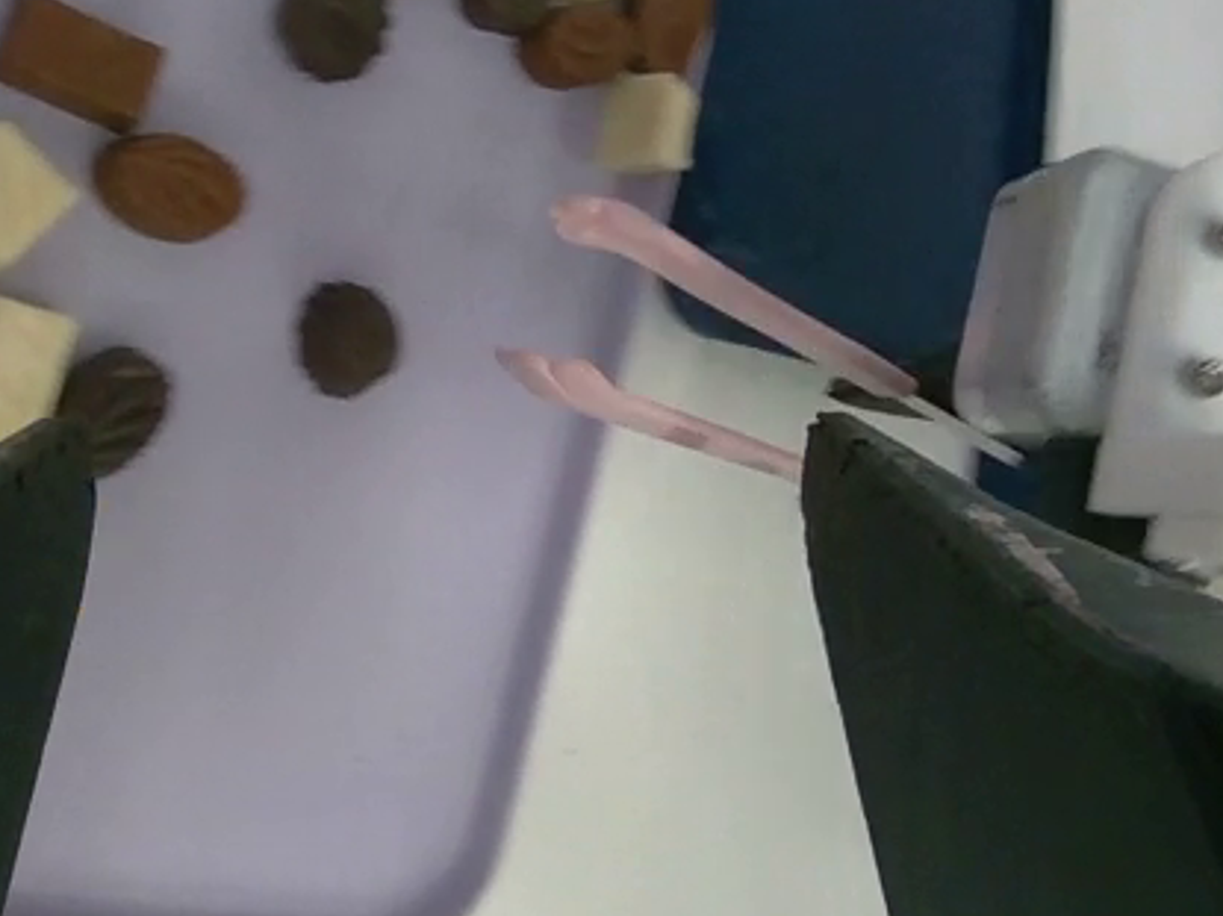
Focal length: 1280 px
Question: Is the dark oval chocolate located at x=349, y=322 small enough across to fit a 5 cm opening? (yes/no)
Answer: yes

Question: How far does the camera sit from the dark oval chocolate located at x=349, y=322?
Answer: From where the picture was taken, the dark oval chocolate located at x=349, y=322 is about 32.2 cm away.

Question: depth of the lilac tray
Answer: The lilac tray sits 32.8 cm from the camera.

